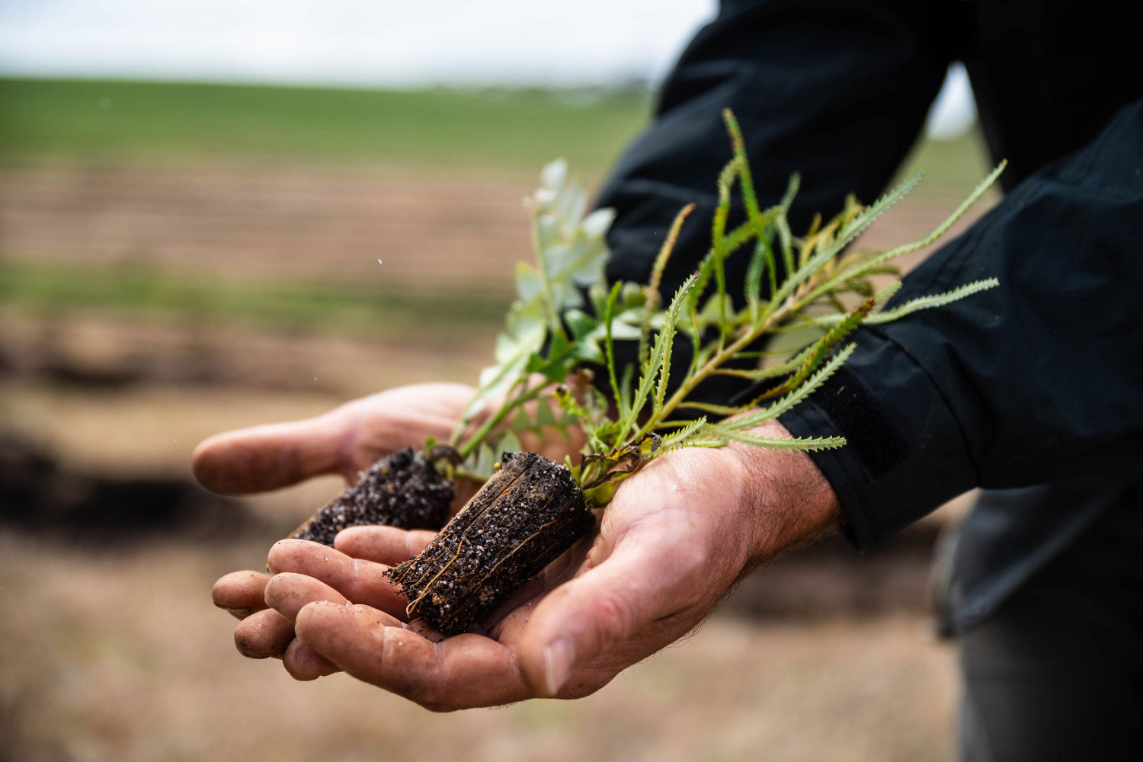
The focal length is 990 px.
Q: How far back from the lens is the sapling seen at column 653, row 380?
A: 308 mm.
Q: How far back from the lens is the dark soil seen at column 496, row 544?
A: 289 mm.
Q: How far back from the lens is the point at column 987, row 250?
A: 296 mm.
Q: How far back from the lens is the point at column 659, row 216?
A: 370 mm.
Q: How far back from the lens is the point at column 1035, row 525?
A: 401 mm.
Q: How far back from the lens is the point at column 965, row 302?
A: 294 mm.
